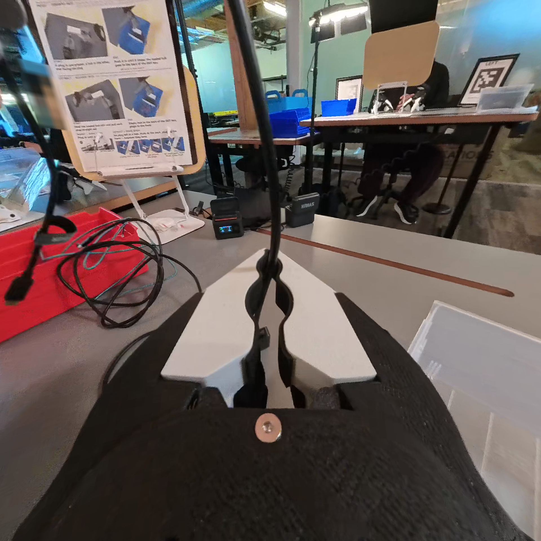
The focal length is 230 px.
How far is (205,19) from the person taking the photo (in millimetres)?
4138

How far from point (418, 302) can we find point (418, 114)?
1.534 metres

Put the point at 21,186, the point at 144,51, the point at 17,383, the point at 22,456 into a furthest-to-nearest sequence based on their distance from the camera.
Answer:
the point at 21,186, the point at 144,51, the point at 17,383, the point at 22,456

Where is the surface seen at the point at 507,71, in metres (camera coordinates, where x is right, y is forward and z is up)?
(1.699, 1.624, 1.427)

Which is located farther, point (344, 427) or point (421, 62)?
point (421, 62)

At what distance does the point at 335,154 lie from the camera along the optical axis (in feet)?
12.473

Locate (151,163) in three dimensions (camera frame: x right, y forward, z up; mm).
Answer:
(-300, 574, 270)

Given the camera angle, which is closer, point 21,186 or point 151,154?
point 151,154

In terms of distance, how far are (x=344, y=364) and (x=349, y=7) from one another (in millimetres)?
1873

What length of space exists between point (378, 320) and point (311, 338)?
32.2cm

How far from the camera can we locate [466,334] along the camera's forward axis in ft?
0.758

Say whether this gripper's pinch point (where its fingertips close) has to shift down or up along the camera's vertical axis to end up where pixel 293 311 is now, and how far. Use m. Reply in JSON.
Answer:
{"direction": "down", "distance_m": 0.029}

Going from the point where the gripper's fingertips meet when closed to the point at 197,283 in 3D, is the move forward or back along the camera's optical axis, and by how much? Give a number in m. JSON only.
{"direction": "forward", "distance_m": 0.274}

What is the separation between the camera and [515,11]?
2.156 m

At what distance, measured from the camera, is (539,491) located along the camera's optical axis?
19.4 cm

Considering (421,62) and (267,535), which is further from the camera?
(421,62)

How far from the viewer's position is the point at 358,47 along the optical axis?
2.850 meters

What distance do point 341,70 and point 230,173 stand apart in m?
2.134

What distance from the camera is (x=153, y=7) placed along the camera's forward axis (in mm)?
473

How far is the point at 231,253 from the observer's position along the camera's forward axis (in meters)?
0.541

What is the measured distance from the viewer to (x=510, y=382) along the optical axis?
0.220 m

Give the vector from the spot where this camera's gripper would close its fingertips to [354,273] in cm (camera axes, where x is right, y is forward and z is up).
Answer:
(16.7, 29.6, -2.0)

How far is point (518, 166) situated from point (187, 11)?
5.786 metres

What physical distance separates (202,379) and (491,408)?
336 mm

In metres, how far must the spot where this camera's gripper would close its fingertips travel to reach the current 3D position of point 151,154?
0.581

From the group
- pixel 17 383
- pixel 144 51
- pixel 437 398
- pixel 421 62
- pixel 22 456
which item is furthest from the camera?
pixel 421 62

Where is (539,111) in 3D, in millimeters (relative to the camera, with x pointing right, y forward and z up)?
(2926, 2467, 1726)
